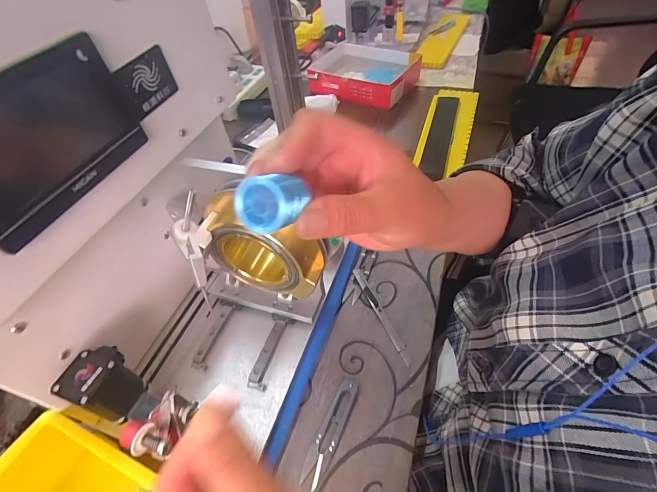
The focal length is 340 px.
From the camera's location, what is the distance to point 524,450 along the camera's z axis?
0.202 metres

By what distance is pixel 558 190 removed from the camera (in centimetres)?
30.8

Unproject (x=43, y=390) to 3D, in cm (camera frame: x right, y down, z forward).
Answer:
(-24.0, 12.2, 29.3)

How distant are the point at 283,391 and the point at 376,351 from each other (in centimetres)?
11.4

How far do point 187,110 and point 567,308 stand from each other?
1.204 feet

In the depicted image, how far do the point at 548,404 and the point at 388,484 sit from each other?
0.616ft

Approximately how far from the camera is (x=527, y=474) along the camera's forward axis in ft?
0.627

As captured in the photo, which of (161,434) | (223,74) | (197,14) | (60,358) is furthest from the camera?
(223,74)

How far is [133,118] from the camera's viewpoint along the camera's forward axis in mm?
291

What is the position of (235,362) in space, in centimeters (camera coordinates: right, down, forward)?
(-10.3, 13.0, 38.3)

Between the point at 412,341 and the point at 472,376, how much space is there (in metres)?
0.132

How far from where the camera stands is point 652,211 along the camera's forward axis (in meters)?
0.195

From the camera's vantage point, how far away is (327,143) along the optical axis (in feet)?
0.651

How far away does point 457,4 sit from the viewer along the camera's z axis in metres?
0.968

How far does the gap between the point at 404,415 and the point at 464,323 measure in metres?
0.130

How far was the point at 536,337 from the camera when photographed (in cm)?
22.2

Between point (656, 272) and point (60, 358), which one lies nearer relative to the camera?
point (656, 272)

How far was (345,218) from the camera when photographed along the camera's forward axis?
7.20 inches

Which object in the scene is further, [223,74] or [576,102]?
[576,102]

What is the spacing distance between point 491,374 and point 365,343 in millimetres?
178

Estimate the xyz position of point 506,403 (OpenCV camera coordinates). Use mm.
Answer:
(122, 108, 231)

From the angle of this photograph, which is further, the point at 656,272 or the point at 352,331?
the point at 352,331

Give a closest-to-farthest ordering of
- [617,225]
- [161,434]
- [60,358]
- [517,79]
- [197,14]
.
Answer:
[617,225] < [161,434] < [60,358] < [197,14] < [517,79]
